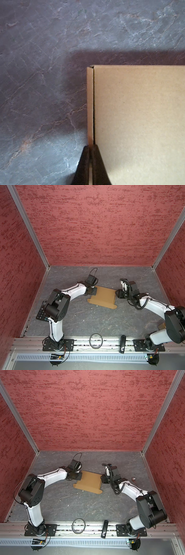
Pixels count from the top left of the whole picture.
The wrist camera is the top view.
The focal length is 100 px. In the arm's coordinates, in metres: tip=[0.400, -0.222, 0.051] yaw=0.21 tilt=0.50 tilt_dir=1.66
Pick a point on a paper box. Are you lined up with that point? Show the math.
Paper box: at (168, 119)
Going straight down, the gripper lands at: (87, 134)
Gap right in the image ≈ 0.078 m
Gap up in the image ≈ 0.024 m
Image right, in the arm's axes = (cos(yaw), sin(yaw)) = (cos(0.21), sin(0.21)) = (0.978, 0.208)
Image up, in the arm's axes = (-sin(yaw), cos(yaw)) = (-0.208, 0.978)
Move = gap right × image right + gap up × image up = 0.078 × (0.978, 0.208) + 0.024 × (-0.208, 0.978) = (0.071, 0.040) m
Goal = tip + move = (0.400, -0.222) + (0.071, 0.040) = (0.471, -0.182) m
Distance to move = √(0.071² + 0.040²) = 0.081 m
Lined up (within 0.02 m)? 0.081 ≥ 0.02, so no
